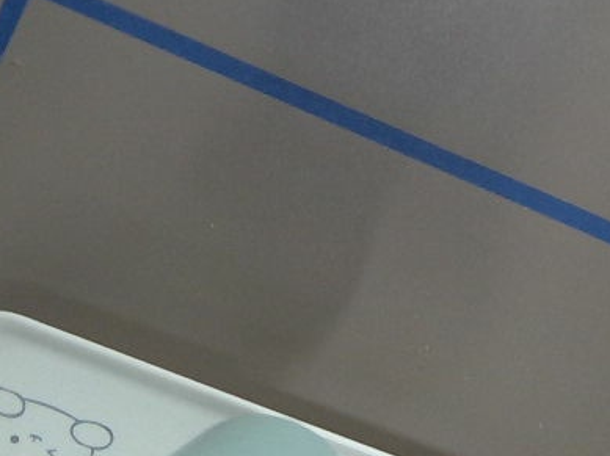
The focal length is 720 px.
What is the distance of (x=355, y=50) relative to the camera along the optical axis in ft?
1.107

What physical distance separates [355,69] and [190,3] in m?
0.081

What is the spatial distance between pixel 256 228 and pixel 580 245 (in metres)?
0.153

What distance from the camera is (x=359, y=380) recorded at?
0.334m

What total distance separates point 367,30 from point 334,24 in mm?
16

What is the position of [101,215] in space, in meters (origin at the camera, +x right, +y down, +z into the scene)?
(-0.093, -0.006, 0.331)

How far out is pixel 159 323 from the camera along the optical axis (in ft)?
1.084

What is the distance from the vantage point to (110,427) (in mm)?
325

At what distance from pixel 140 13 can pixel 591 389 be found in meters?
0.274

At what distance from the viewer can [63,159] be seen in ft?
1.085

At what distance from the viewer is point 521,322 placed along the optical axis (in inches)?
13.30

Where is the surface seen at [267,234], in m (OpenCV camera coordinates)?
(-0.017, 0.003, 0.334)

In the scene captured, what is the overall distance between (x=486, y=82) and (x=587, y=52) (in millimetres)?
50

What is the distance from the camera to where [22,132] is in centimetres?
33.0

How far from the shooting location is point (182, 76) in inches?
13.15

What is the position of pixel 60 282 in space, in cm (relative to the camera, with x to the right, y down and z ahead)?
(-11.1, 2.5, 32.9)

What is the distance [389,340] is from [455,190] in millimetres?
77

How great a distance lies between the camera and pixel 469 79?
0.339 meters
